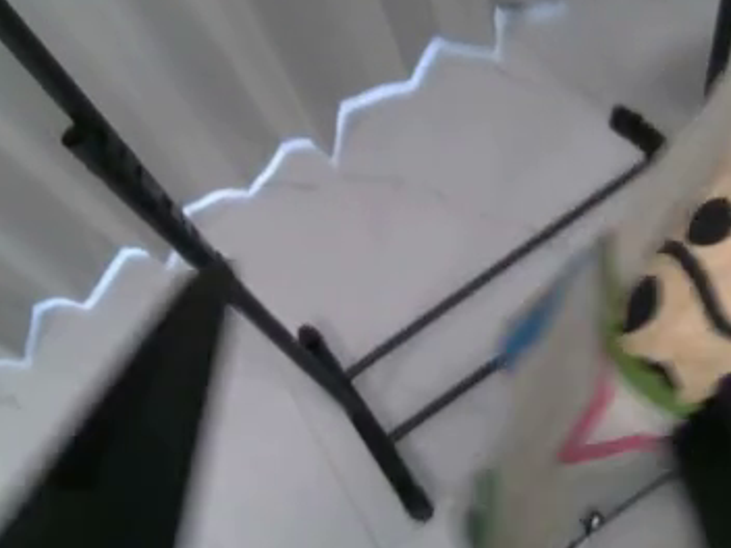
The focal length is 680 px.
The spot at pixel (258, 285) vs the spot at pixel (453, 403): is the first one farther from the camera? Answer yes or no.
Yes.

The spot at pixel (385, 316) vs the spot at pixel (287, 127): is the first one farther from the camera? Answer yes or no.
No.

The spot at pixel (92, 204) vs the spot at pixel (447, 441): is the first one farther from the camera? Answer yes or no.
Yes.

dist the spot at pixel (258, 285) to the spot at pixel (287, 127), in meters?
~0.3 metres.

Estimate the real-world distance between the spot at pixel (90, 36) and the spot at pixel (453, 403). (in meters)
~0.8 metres.

What distance is the spot at pixel (90, 36) from the camera at, in meters?
~1.1 metres.

